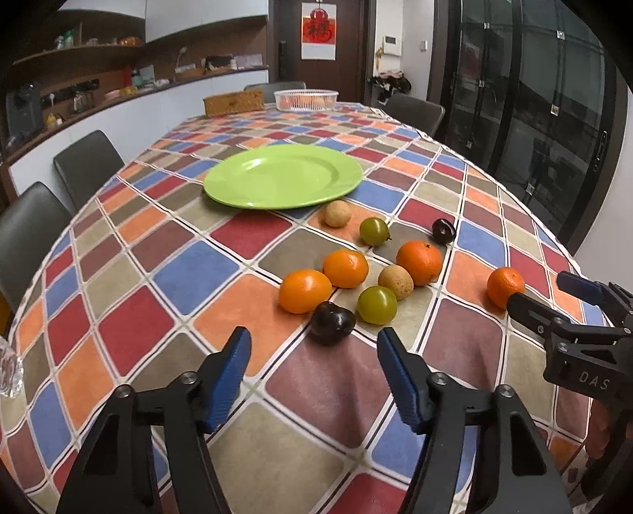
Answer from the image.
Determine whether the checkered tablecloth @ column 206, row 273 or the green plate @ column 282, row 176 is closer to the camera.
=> checkered tablecloth
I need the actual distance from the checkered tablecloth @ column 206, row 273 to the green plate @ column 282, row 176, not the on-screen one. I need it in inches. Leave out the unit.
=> 7.5
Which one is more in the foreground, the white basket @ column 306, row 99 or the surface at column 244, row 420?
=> surface at column 244, row 420
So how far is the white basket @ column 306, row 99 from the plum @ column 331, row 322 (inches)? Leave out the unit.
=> 35.1
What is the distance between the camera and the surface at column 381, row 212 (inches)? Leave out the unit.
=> 10.7
